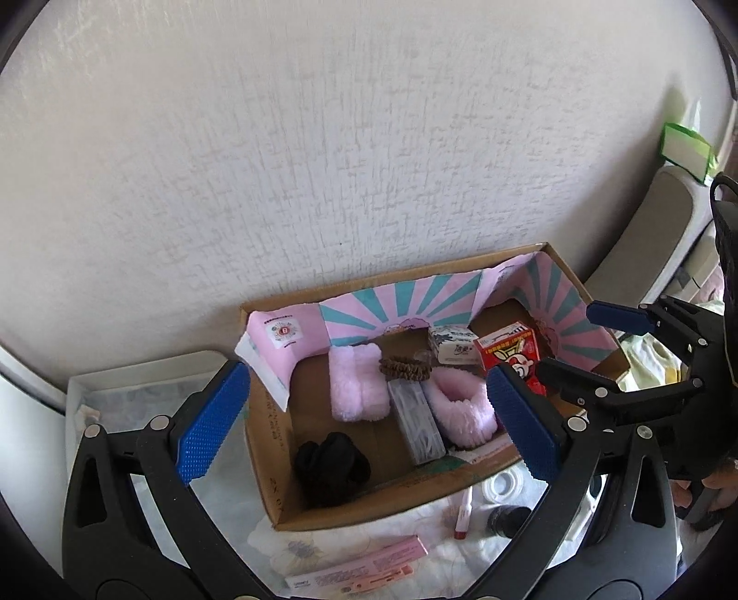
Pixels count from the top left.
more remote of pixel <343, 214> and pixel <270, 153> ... Pixel <343, 214>.
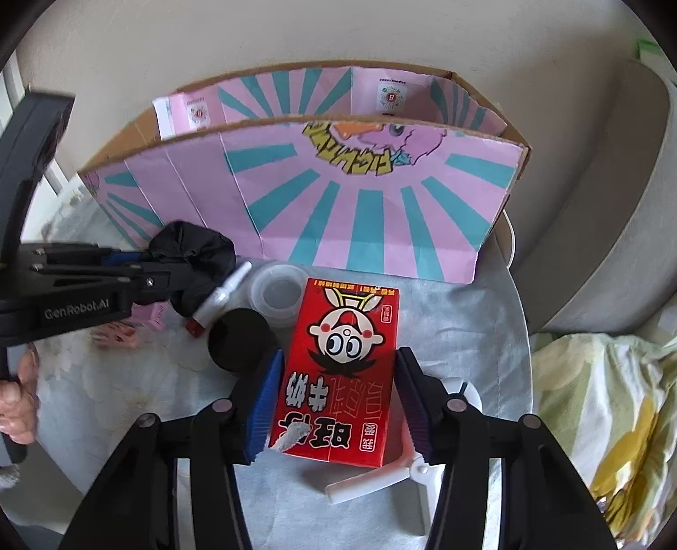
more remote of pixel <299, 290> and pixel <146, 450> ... Pixel <299, 290>.
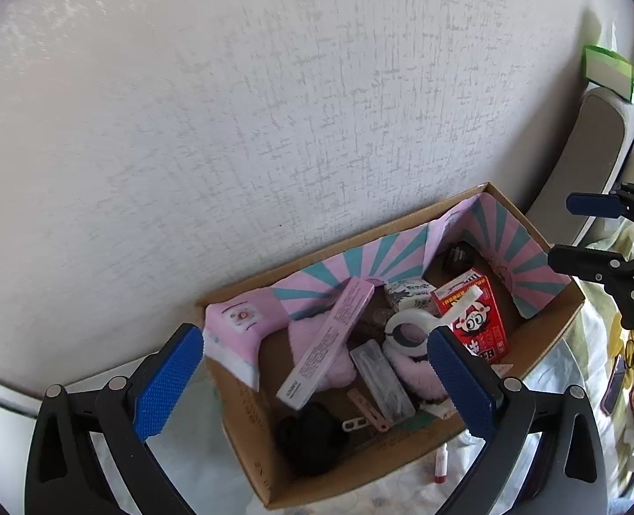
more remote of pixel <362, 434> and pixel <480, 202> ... Pixel <480, 202>.
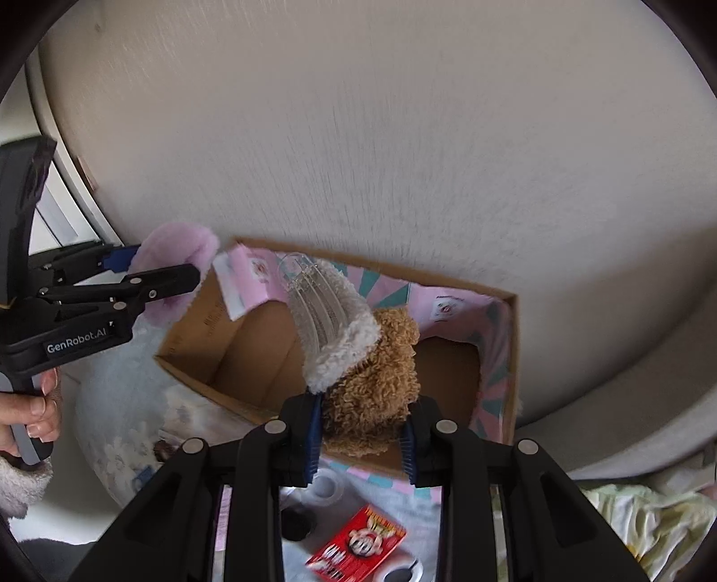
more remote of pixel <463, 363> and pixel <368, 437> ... Pixel <463, 363>.
